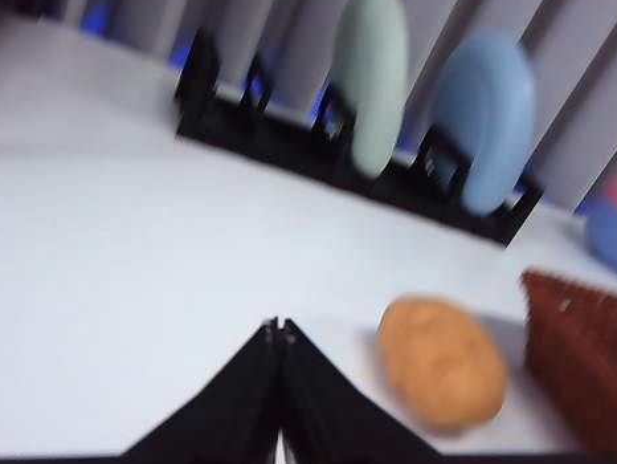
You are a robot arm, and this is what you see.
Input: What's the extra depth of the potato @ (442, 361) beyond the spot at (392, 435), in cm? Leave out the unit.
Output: 25.2
